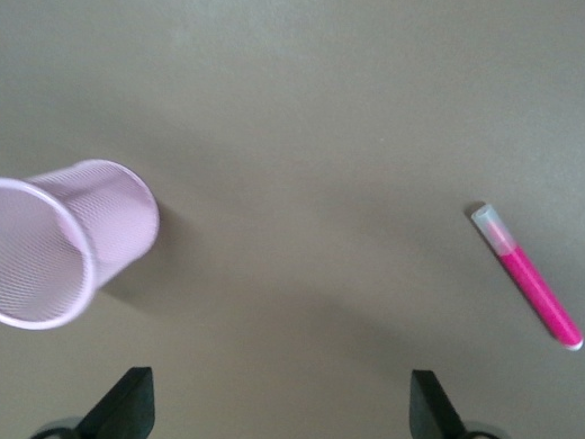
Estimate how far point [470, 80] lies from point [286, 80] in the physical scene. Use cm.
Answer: About 12.3 centimeters
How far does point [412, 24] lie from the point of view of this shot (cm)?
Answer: About 28.0 centimeters
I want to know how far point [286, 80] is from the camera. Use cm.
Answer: About 29.9 centimeters
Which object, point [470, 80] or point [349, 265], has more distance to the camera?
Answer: Point [349, 265]
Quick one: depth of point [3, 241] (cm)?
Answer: About 29.2 centimeters
